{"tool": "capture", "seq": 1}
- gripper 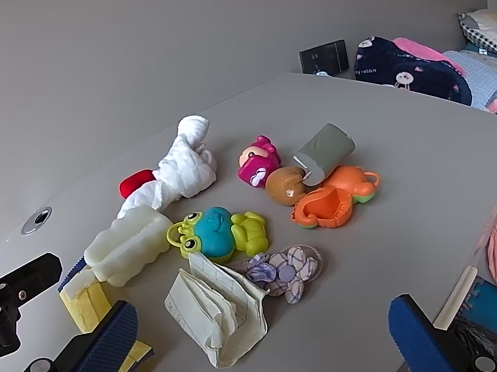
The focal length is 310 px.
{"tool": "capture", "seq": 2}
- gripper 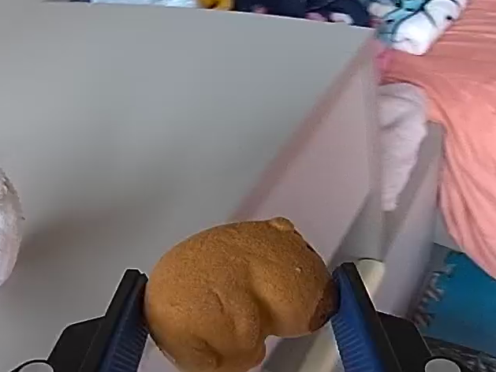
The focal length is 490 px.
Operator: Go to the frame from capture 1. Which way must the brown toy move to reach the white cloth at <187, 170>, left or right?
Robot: left
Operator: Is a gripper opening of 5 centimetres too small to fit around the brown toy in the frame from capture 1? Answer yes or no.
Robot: no
